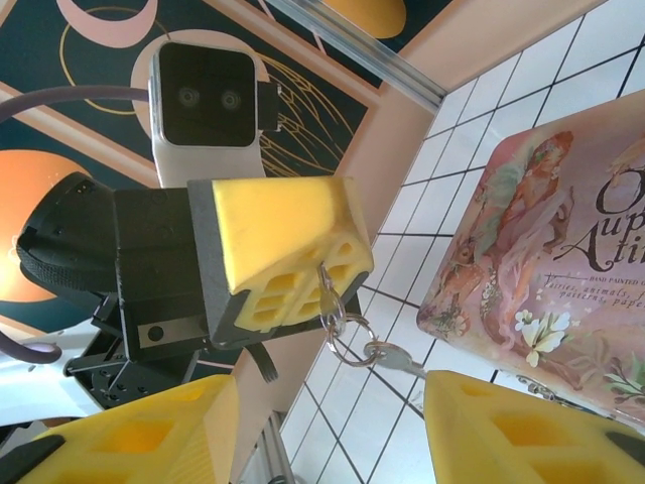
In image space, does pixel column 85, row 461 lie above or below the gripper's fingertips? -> below
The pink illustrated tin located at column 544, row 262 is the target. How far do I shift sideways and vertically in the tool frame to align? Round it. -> 13 centimetres to the right and 4 centimetres down
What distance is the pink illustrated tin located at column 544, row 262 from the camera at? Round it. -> approximately 23 centimetres
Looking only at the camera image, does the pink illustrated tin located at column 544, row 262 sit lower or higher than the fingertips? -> higher
